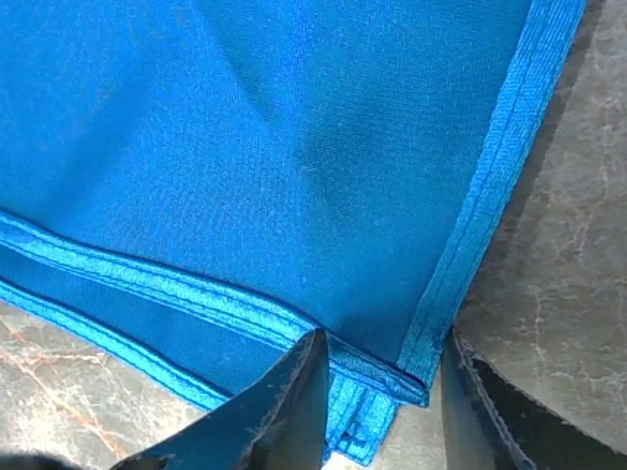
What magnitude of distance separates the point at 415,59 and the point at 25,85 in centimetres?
10.8

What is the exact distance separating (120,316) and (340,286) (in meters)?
0.073

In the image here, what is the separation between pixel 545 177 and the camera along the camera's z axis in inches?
5.03

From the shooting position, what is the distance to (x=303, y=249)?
156mm

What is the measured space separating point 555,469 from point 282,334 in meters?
0.103

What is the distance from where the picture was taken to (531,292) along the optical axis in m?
0.136

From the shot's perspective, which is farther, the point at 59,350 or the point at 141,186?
the point at 59,350

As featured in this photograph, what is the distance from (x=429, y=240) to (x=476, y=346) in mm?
28

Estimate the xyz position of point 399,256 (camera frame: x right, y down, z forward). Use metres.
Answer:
(0.020, 0.005, 0.145)

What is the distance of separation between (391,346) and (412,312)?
0.011 m

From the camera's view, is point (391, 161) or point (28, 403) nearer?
point (391, 161)

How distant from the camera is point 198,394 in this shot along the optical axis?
0.602 feet

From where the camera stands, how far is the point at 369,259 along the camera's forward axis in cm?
14.8

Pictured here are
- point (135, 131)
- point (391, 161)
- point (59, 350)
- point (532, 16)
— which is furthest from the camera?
point (59, 350)

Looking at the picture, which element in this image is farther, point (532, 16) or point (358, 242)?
point (358, 242)

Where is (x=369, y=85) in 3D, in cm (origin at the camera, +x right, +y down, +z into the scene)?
(1.2, -3.2, 13.6)

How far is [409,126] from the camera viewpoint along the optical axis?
13.5 cm

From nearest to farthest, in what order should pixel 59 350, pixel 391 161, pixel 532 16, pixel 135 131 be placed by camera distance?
pixel 532 16, pixel 391 161, pixel 135 131, pixel 59 350

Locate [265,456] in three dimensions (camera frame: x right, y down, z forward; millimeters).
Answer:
(-6, 27, 77)

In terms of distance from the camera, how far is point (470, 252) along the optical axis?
137 millimetres

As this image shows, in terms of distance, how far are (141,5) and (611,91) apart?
107mm

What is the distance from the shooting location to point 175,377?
0.186 meters

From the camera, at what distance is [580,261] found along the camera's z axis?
0.129 meters
